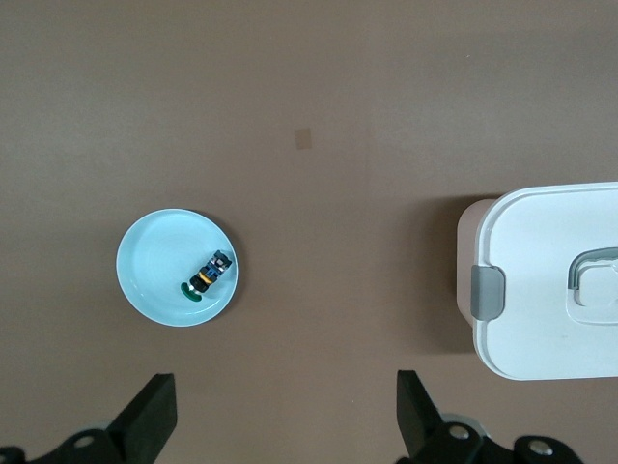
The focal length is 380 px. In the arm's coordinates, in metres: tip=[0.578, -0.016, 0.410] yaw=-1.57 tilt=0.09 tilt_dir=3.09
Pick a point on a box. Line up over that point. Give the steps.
Box: pixel (549, 280)
Where the gripper would land: (306, 227)
Gap right in the image ≈ 0.289 m
Gap up in the image ≈ -0.045 m
Image right, in the arm's axes = (cos(yaw), sin(yaw)) = (cos(-1.57), sin(-1.57)) = (0.001, -1.000)
Image up, in the arm's axes = (-sin(yaw), cos(yaw)) = (1.000, 0.001)
Move = gap right · image right + gap up · image up = 0.289 · (0.001, -1.000) + (-0.045) · (1.000, 0.001) = (-0.045, -0.289) m
Goal = tip + move = (0.578, -0.016) + (-0.045, -0.289) = (0.533, -0.305) m
Distance to move = √((-0.045)² + (-0.289)²) = 0.292 m
Lined up before moving (within 0.02 m)? 0.292 ≥ 0.02, so no
